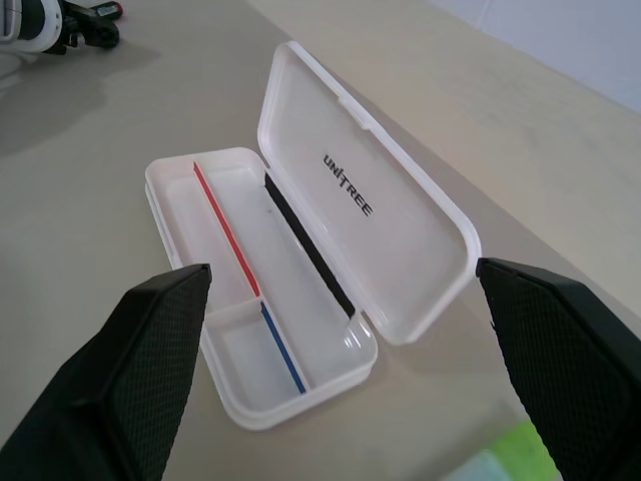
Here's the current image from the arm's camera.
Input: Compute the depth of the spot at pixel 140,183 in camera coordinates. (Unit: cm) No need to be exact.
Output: approx. 28 centimeters
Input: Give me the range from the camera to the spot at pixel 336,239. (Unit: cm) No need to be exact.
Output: approx. 24 centimeters
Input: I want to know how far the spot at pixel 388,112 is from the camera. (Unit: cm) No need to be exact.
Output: approx. 42 centimeters
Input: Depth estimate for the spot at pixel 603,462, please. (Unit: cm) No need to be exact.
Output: approx. 6 centimeters
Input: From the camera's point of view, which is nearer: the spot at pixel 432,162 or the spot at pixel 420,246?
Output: the spot at pixel 420,246
